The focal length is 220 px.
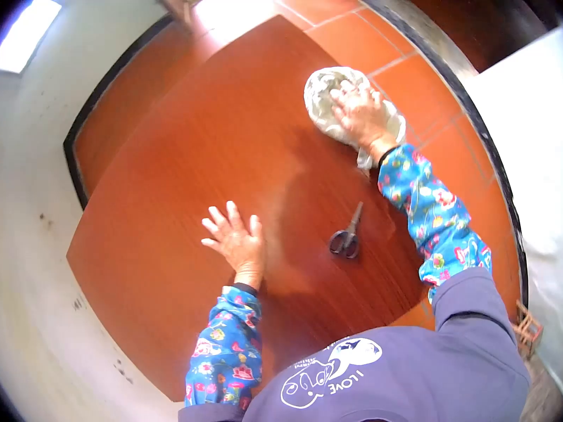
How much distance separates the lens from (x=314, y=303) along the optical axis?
17.85 inches

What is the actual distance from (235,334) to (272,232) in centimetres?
21.9

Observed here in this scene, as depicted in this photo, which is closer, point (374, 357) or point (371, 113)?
point (374, 357)

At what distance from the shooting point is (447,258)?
20.6 centimetres

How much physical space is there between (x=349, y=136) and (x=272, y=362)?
59.4 centimetres

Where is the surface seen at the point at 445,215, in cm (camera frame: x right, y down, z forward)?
(21.9, 0.4, 23.1)

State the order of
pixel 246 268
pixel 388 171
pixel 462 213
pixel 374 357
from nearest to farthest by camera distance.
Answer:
pixel 374 357 → pixel 462 213 → pixel 388 171 → pixel 246 268

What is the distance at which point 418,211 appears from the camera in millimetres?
269

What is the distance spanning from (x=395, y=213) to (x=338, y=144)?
186 mm

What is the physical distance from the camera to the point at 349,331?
44.9cm

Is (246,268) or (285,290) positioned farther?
(285,290)

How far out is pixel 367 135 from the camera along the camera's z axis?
0.35 metres

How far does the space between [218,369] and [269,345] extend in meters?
0.30

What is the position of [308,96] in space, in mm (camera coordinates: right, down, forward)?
(53, -234, 397)

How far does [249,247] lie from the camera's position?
0.42m

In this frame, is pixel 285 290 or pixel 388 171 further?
pixel 285 290

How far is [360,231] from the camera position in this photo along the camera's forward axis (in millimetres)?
421

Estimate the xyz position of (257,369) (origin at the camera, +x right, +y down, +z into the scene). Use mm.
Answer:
(-40, 247, 274)

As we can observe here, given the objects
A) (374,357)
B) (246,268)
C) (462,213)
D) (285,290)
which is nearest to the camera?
(374,357)

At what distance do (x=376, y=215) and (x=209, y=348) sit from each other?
39.4 cm

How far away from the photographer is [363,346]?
0.732 feet

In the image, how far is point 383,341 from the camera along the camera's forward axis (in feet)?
0.71

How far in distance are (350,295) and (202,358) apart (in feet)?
1.09
